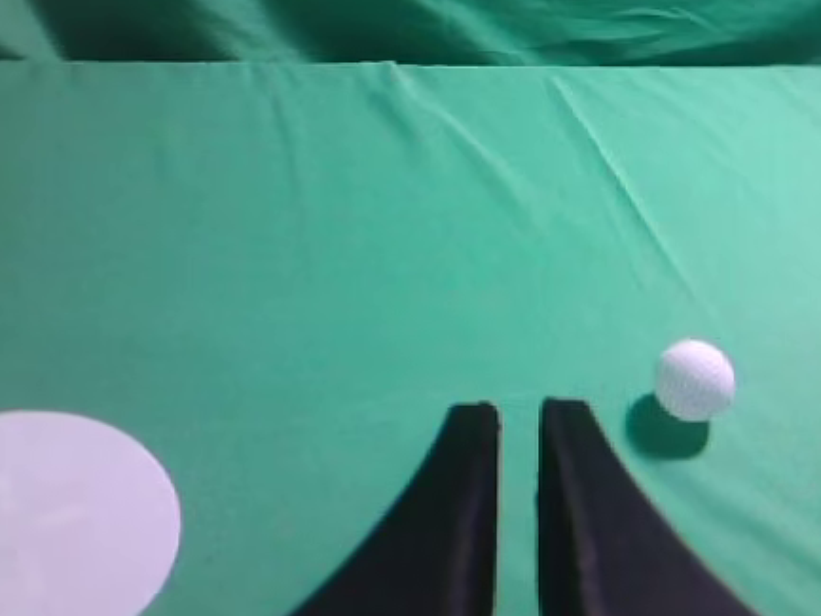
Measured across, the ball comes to 3.8 cm.
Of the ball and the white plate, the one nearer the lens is the white plate.
